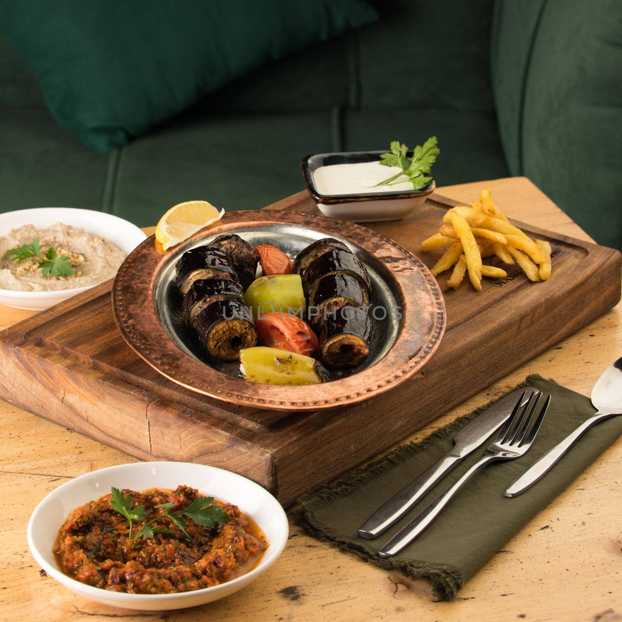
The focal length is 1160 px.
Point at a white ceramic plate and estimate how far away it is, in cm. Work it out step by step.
Pixel: (145, 481)
Endpoints: (28, 529), (285, 518)
Span in the image = sqrt((285 - 28)**2 + (529 - 518)**2) = 257 px
Physical span ~ 15.9 cm
Distance = focal length * physical span / span in the image = 1160 * 15.9 / 257 = 71.8 cm
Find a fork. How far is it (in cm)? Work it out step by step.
Pixel: (496, 451)
Endpoints: (381, 556), (550, 399)
Span in the image = sqrt((550 - 381)**2 + (556 - 399)**2) = 231 px
Physical span ~ 16.0 cm
Distance = focal length * physical span / span in the image = 1160 * 16.0 / 231 = 80.3 cm
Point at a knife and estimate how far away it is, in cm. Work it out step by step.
Pixel: (443, 465)
Endpoints: (362, 537), (532, 387)
Span in the image = sqrt((532 - 362)**2 + (537 - 387)**2) = 227 px
Physical span ~ 15.3 cm
Distance = focal length * physical span / span in the image = 1160 * 15.3 / 227 = 78.2 cm
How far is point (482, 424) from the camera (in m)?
0.818
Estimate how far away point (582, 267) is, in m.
0.974
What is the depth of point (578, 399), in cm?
86.2
